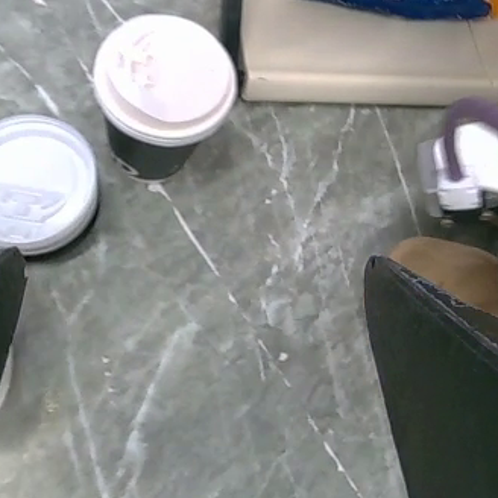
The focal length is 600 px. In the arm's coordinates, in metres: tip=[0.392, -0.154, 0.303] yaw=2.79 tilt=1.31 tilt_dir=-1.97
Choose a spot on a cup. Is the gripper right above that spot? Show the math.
Cup: at (164, 78)
Going straight down, the gripper lands at: (130, 391)
Offset right in the image ≈ 0.002 m
Offset up in the image ≈ 0.173 m
Image right, in the arm's axes = (cos(yaw), sin(yaw)) = (cos(2.79), sin(2.79)) = (-0.939, 0.344)
Image up, in the arm's axes = (-sin(yaw), cos(yaw)) = (-0.344, -0.939)
Move = offset right × image right + offset up × image up = 0.002 × (-0.939, 0.344) + 0.173 × (-0.344, -0.939) = (-0.061, -0.162) m
Target = tip + move = (0.392, -0.154) + (-0.061, -0.162) = (0.331, -0.316) m
Length of the move = √((-0.061)² + (-0.162)²) = 0.173 m
Lined up (within 0.02 m)? 0.173 ≥ 0.02, so no
